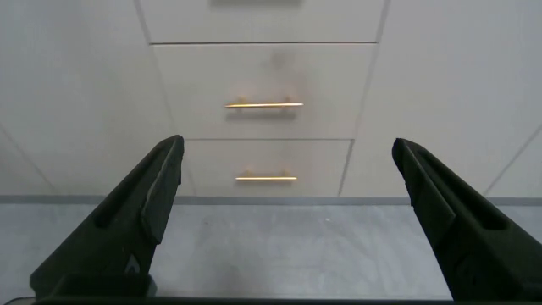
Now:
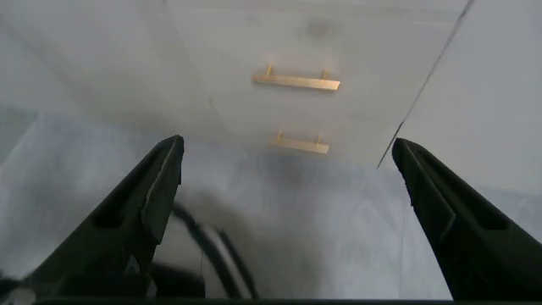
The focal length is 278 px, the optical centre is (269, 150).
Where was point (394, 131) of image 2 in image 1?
[347, 150]
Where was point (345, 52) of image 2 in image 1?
[302, 76]
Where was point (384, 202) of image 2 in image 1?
[351, 230]
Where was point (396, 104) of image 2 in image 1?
[345, 121]
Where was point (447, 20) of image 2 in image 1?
[368, 43]
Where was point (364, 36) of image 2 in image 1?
[315, 61]
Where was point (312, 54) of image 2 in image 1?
[276, 81]
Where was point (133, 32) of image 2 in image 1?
[114, 75]
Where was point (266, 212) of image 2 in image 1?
[239, 263]
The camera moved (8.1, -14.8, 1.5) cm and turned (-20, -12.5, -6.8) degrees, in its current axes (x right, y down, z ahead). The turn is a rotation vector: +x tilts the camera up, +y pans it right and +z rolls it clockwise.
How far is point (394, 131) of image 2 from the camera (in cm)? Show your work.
Match in image 1: (347, 150)
Lens distortion: small
Corrected for the turn = (347, 150) rotated by (20, 12.5, 6.8) degrees = (431, 59)
Disparity in y = 59 − 131 = -72 px
Pixels from centre = 59 − 150 = -91 px
Depth = (focal length × move down − pixels from centre × move ahead) ÷ disparity = (278 × (-14.8) − (-91) × 1.5) ÷ (-72) = (-4114.4 − (-136.5)) ÷ (-72) = -3977.9 ÷ (-72) = 55.2 cm
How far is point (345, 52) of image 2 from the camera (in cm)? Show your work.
Match in image 1: (302, 76)
Lens distortion: small
Corrected for the turn = (302, 76) rotated by (20, 12.5, 6.8) degrees = (397, -43)
Disparity in y = -43 − 52 = -95 px
Pixels from centre = -43 − 150 = -193 px
Depth = (focal length × move down − pixels from centre × move ahead) ÷ disparity = (278 × (-14.8) − (-193) × 1.5) ÷ (-95) = (-4114.4 − (-289.5)) ÷ (-95) = -3824.9 ÷ (-95) = 40.3 cm
